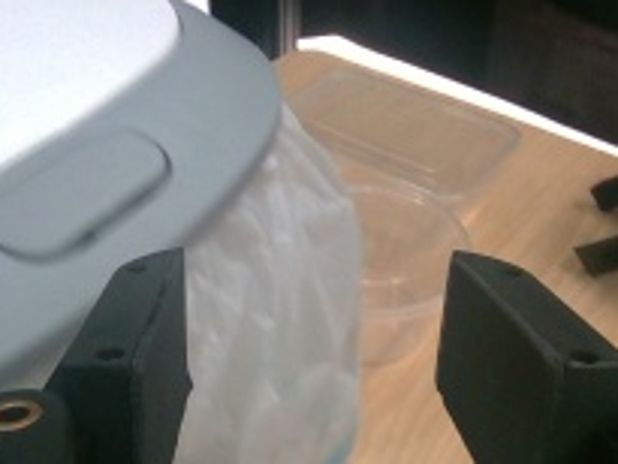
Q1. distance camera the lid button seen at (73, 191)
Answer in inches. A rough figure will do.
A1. Approximately 5in

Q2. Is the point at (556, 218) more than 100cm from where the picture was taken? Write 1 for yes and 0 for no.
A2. 0

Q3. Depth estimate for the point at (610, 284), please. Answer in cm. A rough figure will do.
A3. Approximately 48cm

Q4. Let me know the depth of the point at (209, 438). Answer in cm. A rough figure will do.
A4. Approximately 16cm

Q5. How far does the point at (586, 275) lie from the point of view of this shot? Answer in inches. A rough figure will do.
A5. Approximately 19in

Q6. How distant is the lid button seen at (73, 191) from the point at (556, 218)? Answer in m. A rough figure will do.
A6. Approximately 0.47m

